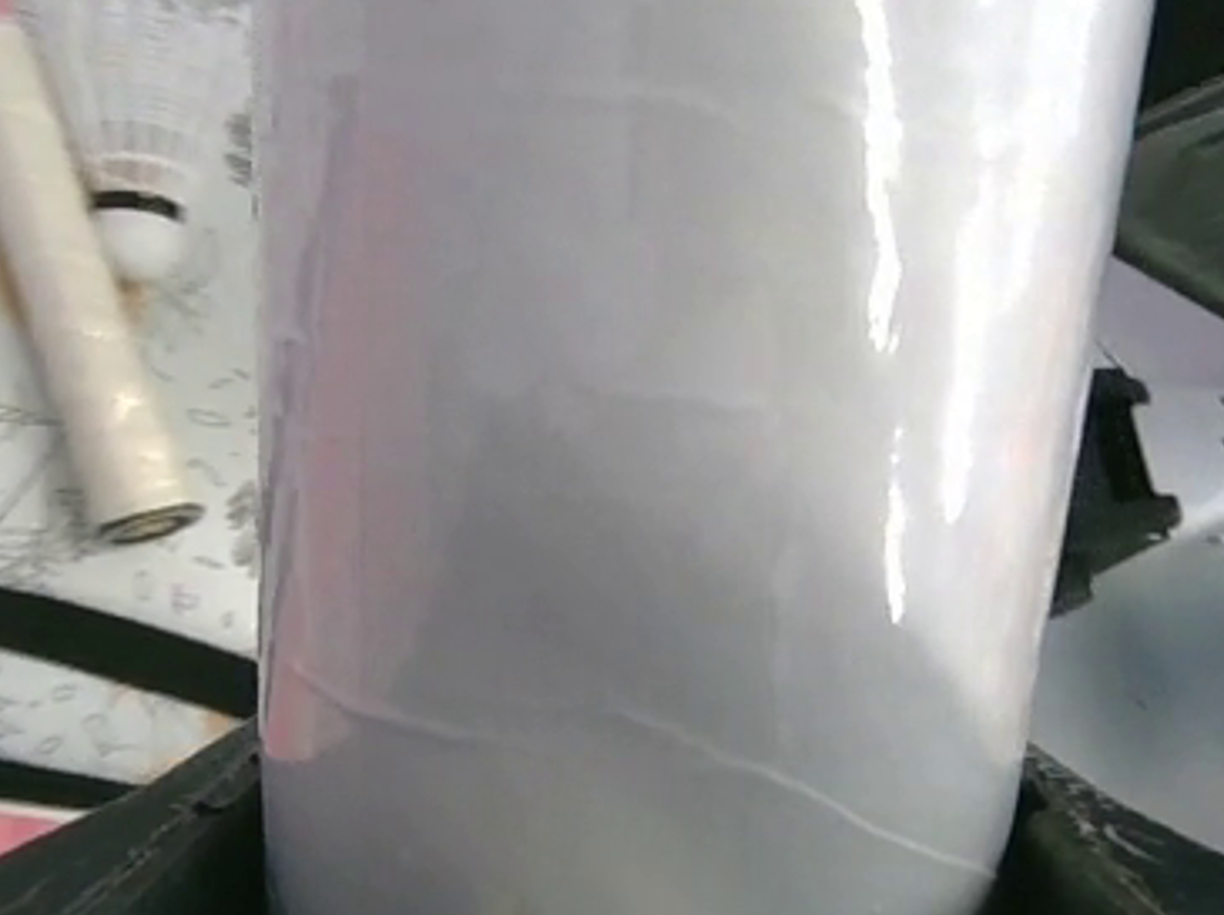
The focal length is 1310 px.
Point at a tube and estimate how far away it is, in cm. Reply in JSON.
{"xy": [699, 72], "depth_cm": 7.1}
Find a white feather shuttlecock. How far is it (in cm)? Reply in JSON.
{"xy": [142, 72], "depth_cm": 43.8}
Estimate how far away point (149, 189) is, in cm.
39.9
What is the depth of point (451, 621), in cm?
8.2
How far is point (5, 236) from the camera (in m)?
0.379
